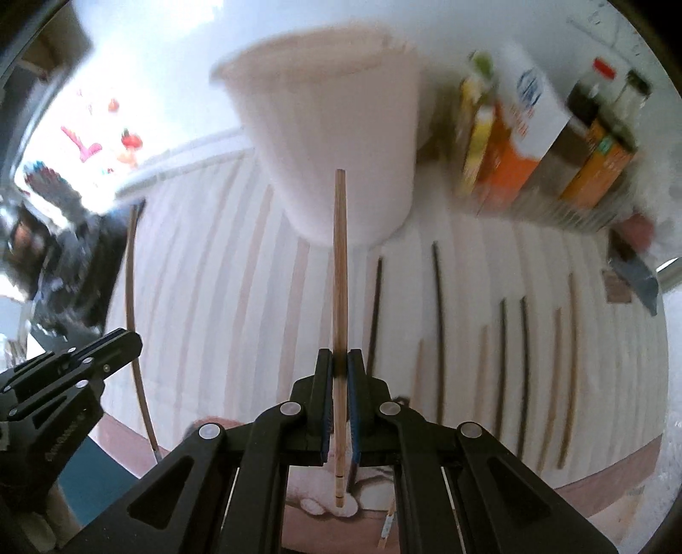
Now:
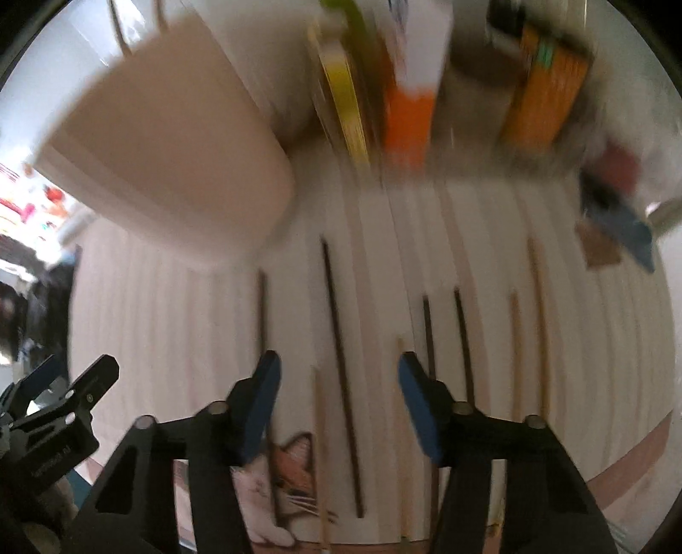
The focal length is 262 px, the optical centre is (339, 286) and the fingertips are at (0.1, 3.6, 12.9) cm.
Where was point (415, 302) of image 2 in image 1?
[496, 303]
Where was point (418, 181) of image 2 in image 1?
[502, 216]
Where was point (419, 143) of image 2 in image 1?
[512, 189]
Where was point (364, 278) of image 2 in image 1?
[462, 279]
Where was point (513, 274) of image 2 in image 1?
[559, 296]
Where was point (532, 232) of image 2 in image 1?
[573, 269]
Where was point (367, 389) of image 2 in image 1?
[458, 364]
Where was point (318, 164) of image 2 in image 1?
[428, 182]
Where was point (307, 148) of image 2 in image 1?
[422, 168]
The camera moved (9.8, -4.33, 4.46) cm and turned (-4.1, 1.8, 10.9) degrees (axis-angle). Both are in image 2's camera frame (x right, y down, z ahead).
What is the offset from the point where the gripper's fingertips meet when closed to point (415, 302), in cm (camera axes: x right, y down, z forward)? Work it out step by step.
In image 1: (496, 303)
Lens distortion: too large to triangulate
Estimated depth ~ 20.2 cm
Right of the camera ~ 6.0 cm
Down from the camera ~ 1.3 cm
Offset = (right, down, depth) - fingertips = (6.0, 1.3, 20.2) - (0.1, 3.6, 12.9) = (5.9, -2.3, 7.3) cm
Is that point where the fingertips would close? no
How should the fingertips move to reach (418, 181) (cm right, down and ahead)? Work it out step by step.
In image 1: (502, 216)
Lens distortion: too large to triangulate
Estimated depth ~ 22.3 cm
Right of the camera ~ 7.3 cm
Down from the camera ~ -9.8 cm
Offset = (right, down, depth) - fingertips = (7.3, -9.8, 22.3) - (0.1, 3.6, 12.9) = (7.2, -13.4, 9.4) cm
Is that point where the fingertips would close? no
